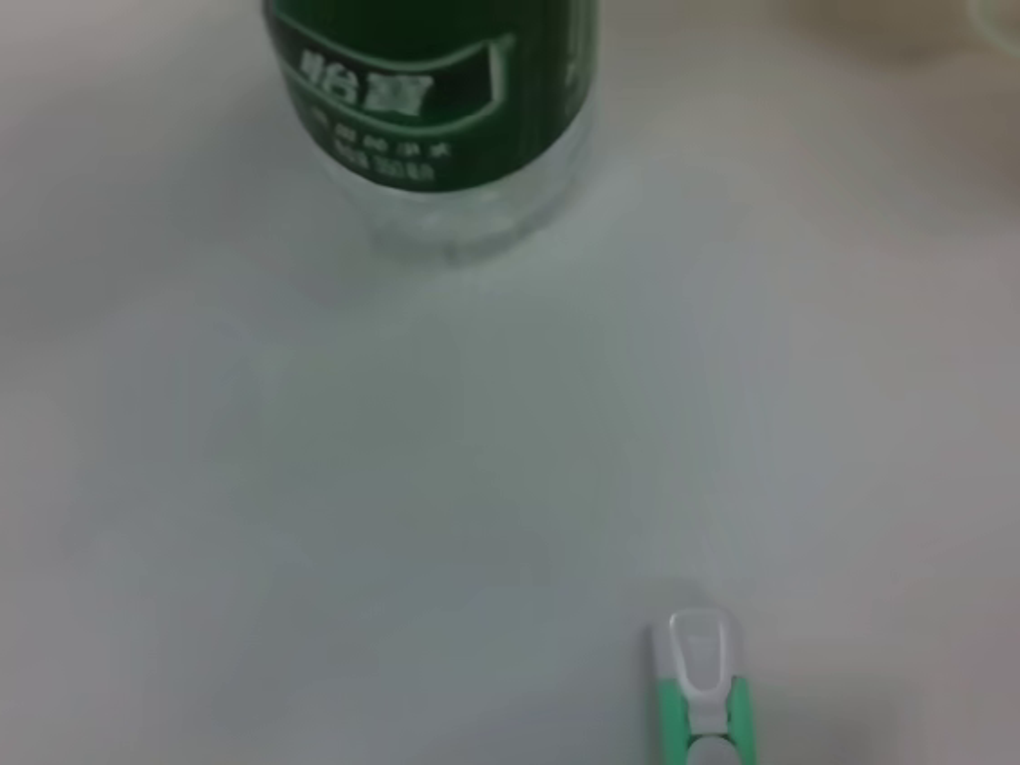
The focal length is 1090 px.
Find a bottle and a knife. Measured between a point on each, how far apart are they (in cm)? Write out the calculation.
Bottle: at (435, 109), depth ≈ 18.0 cm
Knife: at (703, 731), depth ≈ 18.9 cm
Difference across the image ≈ 11.4 cm
Depth difference = 18.9 − 18.0 = 0.9 cm
Distance = √(difference across the image² + depth difference²) = √(11.4² + 0.9²) = 11.4 cm
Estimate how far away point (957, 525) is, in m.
0.21
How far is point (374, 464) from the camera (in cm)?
21.9
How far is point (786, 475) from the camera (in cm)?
21.1
